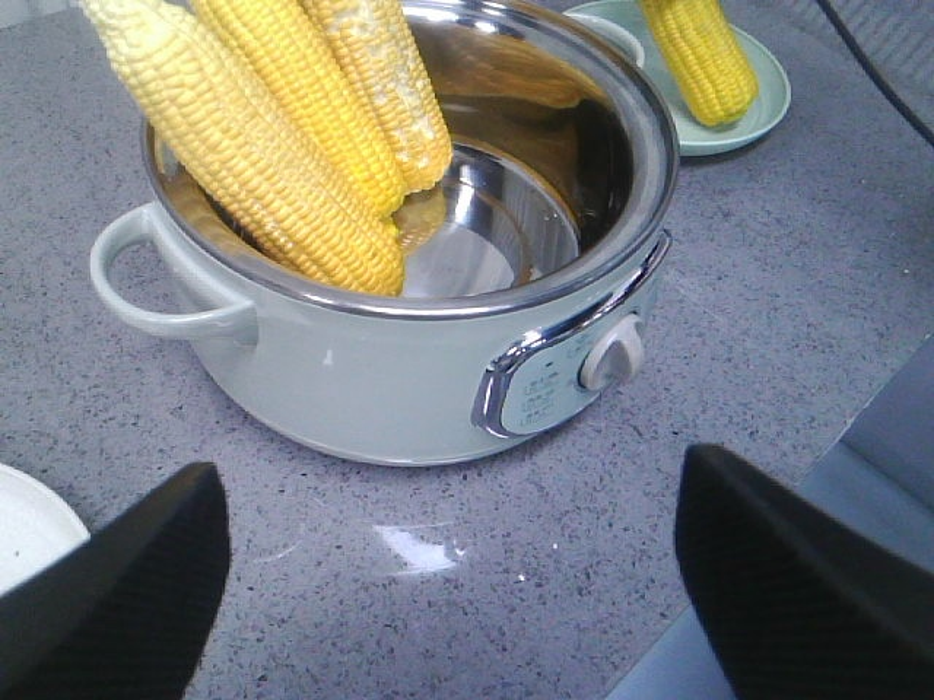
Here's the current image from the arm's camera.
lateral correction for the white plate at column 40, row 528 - Left.
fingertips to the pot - 154 mm.
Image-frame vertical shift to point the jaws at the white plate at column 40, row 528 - Down.
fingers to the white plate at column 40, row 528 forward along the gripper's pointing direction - 162 mm.
